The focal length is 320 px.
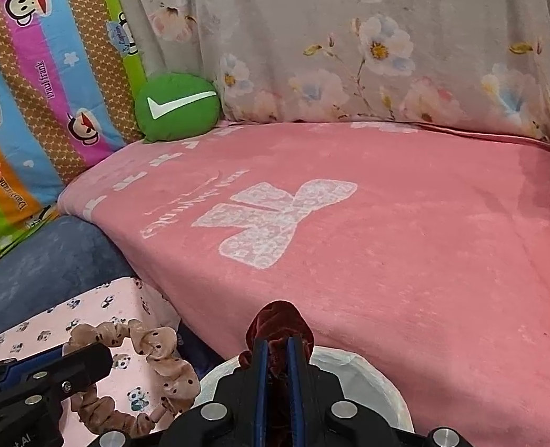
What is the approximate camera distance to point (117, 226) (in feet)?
2.306

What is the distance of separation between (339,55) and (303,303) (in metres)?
0.746

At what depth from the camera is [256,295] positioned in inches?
16.23

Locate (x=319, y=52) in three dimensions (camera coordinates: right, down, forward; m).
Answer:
(0.125, -0.506, 0.859)

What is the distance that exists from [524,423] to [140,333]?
33.4 centimetres

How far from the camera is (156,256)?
567mm

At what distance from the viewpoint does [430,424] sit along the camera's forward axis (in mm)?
271

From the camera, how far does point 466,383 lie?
245 mm

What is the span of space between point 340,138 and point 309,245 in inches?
18.44

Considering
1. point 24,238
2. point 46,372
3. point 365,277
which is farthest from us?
point 24,238

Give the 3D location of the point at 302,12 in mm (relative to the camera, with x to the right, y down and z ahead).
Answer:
(76, -615, 798)

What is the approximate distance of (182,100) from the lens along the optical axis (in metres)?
1.198

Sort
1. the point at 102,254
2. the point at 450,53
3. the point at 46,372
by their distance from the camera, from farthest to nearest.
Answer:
the point at 102,254 > the point at 450,53 > the point at 46,372

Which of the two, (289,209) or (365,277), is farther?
(289,209)

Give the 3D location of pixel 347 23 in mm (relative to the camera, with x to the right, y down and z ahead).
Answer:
(188, -547, 747)

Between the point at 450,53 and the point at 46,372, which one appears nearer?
the point at 46,372

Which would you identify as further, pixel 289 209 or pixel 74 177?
pixel 74 177

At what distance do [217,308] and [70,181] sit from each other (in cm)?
93.6

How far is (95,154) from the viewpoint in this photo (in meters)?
1.109

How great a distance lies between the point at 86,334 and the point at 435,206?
496mm

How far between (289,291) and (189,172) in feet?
1.820

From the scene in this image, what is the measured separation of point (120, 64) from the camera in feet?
3.599

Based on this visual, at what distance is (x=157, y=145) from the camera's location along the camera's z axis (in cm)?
118.8
